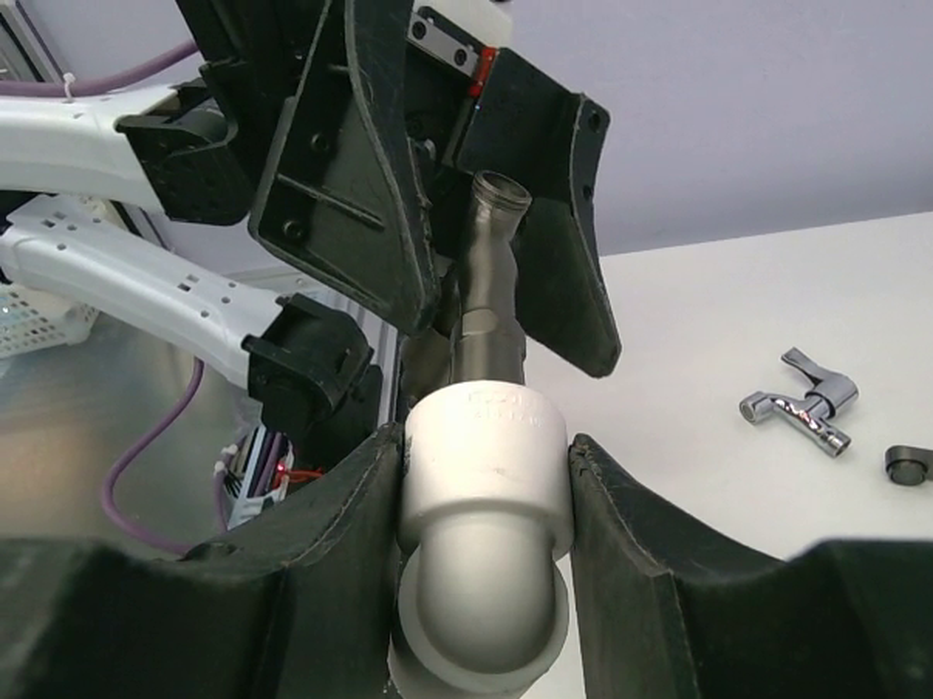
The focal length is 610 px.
- To tow the white elbow fitting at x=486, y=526 over to the shiny silver faucet, which way should the robot drag it, left or right?
A. left
B. right
- B. right
- If x increases rightward in the image, is the image x of the shiny silver faucet minus the image x of the white elbow fitting positive or negative?
A. negative
B. positive
- B. positive
- If pixel size alone were used to judge real size, would that method overestimate or underestimate the white elbow fitting relative to the shiny silver faucet?
A. underestimate
B. overestimate
- B. overestimate
